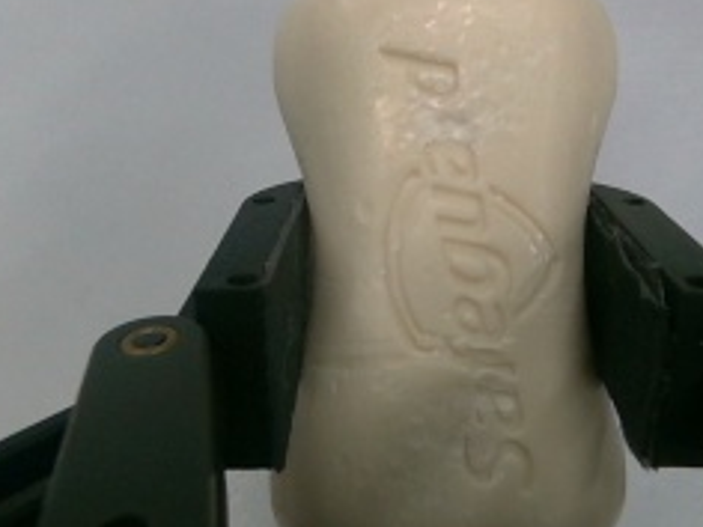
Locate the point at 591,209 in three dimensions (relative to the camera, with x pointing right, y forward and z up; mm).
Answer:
(36, 95, 8)

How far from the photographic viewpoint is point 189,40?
197mm

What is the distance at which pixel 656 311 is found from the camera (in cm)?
7.3

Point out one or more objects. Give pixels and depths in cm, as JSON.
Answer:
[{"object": "cream soap bar", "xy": [448, 263], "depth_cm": 8.5}]

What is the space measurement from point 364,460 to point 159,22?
0.528ft

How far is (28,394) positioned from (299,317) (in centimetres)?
12.3

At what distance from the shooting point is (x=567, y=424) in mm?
84

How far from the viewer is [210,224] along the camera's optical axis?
0.19 m

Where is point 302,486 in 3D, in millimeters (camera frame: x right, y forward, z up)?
(-6, 89, -30)

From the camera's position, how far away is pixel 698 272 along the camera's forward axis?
0.243 feet

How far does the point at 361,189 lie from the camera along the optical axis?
0.09 metres

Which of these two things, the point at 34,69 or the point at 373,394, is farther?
the point at 34,69

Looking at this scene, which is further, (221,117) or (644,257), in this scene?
(221,117)

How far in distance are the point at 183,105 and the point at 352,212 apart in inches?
4.86

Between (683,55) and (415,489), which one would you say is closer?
(415,489)

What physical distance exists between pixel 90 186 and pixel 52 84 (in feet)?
0.11

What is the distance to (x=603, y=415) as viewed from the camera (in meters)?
0.09

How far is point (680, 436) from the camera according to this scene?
76mm
